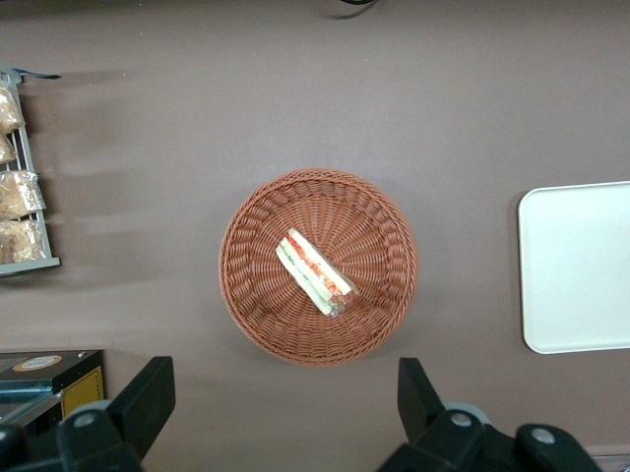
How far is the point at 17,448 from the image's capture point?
0.320 ft

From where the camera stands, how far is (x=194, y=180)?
61.5cm

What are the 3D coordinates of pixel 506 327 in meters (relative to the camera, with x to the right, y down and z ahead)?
(0.305, 0.141, 0.615)

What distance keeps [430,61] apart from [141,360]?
2.214ft

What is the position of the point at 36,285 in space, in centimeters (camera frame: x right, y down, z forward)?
(-46.8, 7.4, 63.2)

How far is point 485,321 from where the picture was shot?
615 mm

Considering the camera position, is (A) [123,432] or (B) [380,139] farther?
(B) [380,139]

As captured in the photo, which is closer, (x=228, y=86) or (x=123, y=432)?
(x=123, y=432)

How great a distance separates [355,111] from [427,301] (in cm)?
32.4

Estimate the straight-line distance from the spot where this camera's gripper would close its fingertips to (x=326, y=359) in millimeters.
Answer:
427

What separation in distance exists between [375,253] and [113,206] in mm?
431

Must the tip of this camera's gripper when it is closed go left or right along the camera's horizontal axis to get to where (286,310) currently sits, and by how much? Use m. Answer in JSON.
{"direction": "left", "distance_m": 0.037}

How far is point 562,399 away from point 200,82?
77.9 cm

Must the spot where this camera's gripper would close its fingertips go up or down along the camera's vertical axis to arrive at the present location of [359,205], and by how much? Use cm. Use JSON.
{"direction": "up", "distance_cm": 10.8}

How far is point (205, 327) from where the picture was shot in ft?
2.063

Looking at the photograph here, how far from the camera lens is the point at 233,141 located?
1.998ft

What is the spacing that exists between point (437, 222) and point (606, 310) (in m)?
0.306

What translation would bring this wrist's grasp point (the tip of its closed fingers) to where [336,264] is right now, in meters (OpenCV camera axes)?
(0.041, -0.017, 0.435)

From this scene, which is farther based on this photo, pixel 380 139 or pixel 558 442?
pixel 380 139

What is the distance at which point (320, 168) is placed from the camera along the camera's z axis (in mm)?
550

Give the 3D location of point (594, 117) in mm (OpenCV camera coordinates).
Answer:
(431, -193, 592)

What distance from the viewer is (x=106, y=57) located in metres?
0.607

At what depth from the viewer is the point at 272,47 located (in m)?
0.599

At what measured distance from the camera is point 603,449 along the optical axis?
0.622m

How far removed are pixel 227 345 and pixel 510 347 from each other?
0.461 metres
